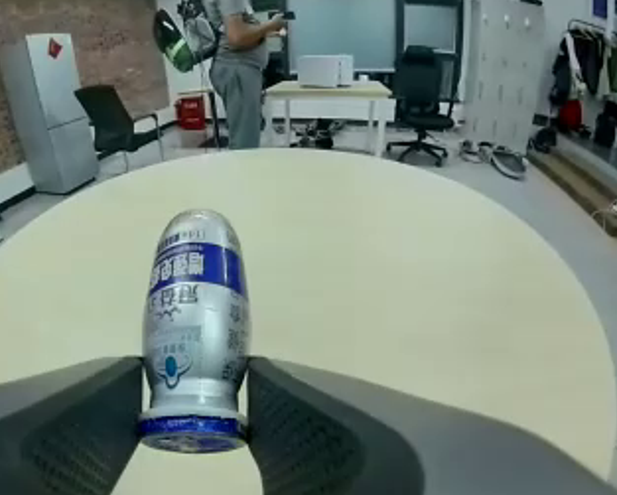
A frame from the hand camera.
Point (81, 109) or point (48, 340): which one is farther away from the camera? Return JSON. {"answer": "point (81, 109)"}
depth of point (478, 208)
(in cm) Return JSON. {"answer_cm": 60.1}
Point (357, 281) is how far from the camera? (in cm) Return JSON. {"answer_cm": 40.1}
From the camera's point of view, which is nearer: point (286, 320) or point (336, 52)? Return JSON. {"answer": "point (286, 320)"}
